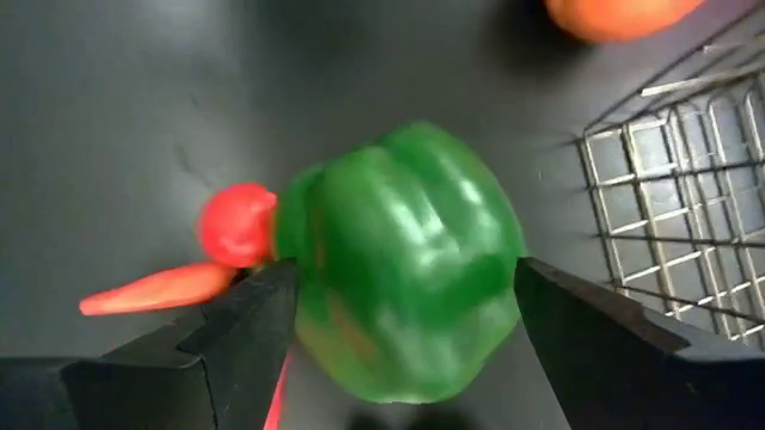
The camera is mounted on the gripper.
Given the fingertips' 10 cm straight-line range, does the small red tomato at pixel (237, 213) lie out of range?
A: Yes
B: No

B: No

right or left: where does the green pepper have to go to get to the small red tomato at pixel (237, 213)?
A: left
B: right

A: left

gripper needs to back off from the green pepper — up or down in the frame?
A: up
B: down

B: down

